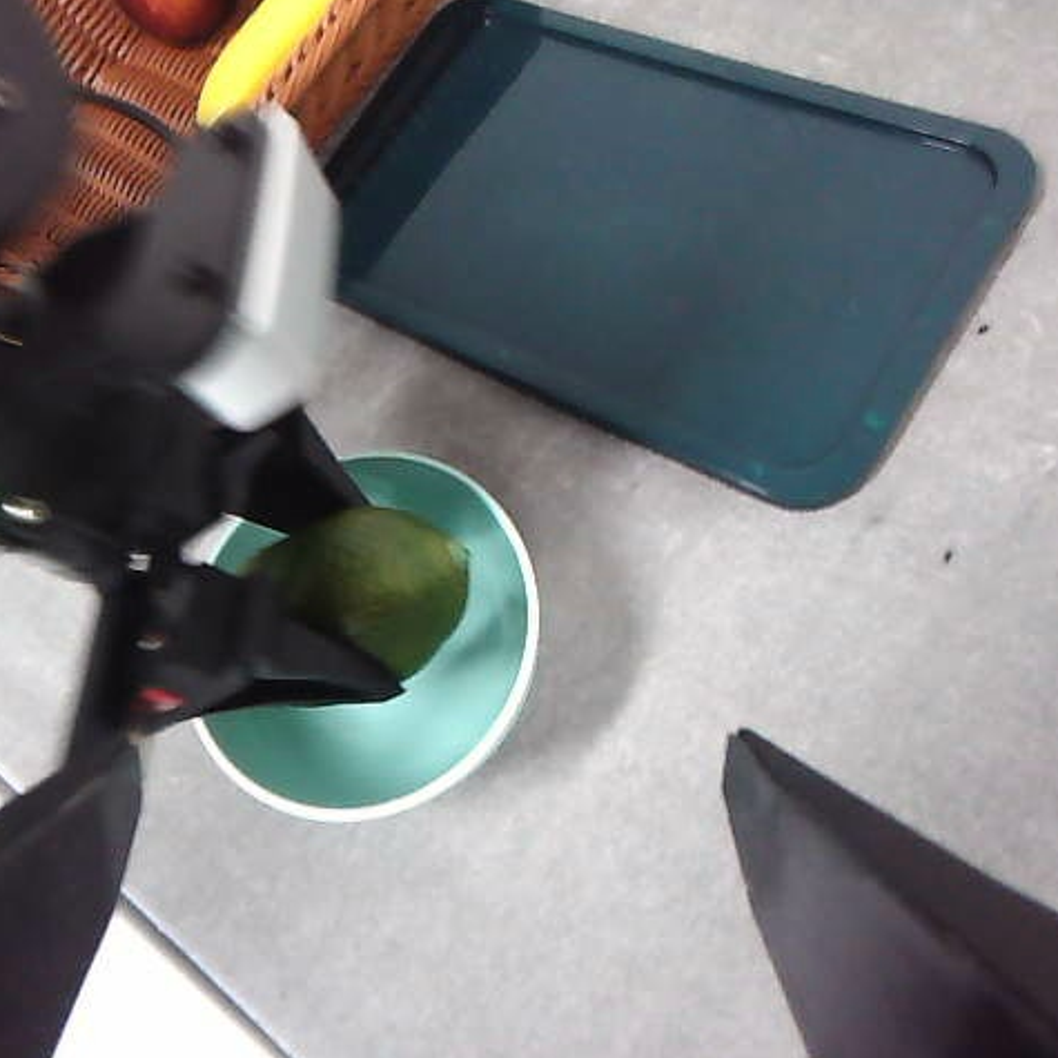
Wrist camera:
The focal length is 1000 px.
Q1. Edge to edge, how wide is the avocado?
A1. 0.053 m

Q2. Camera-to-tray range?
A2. 0.394 m

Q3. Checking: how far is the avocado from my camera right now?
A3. 0.262 m

